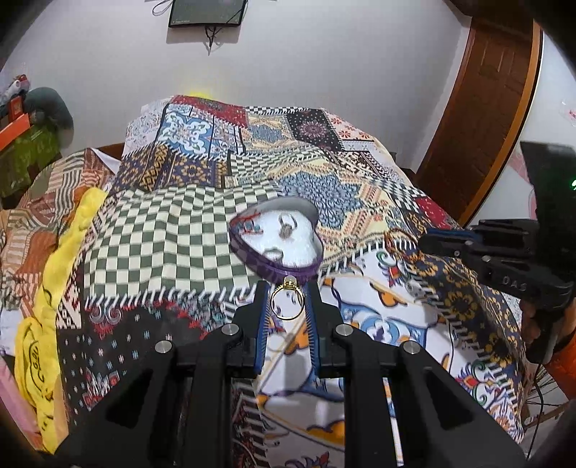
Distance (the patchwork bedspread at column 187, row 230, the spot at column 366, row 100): 165 centimetres
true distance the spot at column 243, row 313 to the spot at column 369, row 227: 21 centimetres
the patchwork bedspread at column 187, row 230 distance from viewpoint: 24 centimetres
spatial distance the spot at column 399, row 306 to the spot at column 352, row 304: 5 centimetres
